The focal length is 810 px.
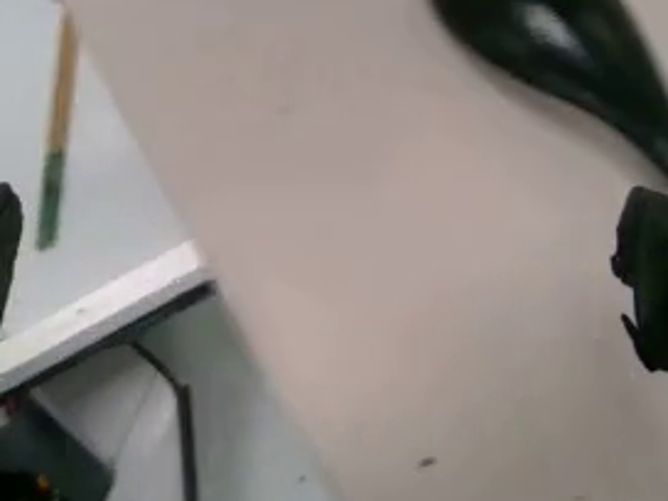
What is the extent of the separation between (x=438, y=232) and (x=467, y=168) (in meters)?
0.020

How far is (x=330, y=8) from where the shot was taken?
0.723ft

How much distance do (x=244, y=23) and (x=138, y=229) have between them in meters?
0.422

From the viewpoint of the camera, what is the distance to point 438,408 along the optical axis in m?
0.212

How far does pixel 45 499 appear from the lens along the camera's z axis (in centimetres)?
81.6

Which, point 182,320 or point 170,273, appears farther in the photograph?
point 182,320

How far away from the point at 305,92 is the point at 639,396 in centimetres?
12.2

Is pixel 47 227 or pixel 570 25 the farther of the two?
pixel 47 227

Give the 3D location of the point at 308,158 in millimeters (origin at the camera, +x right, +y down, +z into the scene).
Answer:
(-8, -25, 215)

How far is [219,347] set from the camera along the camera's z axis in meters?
0.954

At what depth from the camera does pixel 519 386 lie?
216 millimetres

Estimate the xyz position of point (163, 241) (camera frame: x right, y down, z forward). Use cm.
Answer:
(-13.6, -0.6, 61.7)

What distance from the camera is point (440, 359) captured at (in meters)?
0.214

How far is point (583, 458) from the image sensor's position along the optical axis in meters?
0.217

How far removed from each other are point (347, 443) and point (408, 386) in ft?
0.072

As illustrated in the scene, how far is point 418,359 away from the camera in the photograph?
0.213m

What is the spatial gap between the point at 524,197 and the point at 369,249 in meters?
0.046

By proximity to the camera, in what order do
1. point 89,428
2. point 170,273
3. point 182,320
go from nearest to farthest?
point 170,273 → point 89,428 → point 182,320

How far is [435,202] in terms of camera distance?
8.60 inches

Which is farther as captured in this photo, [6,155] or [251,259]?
[6,155]

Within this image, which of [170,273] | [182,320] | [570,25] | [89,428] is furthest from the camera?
[182,320]

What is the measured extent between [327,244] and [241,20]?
0.067 metres

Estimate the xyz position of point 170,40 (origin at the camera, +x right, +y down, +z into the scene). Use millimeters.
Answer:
(-45, -58, 213)
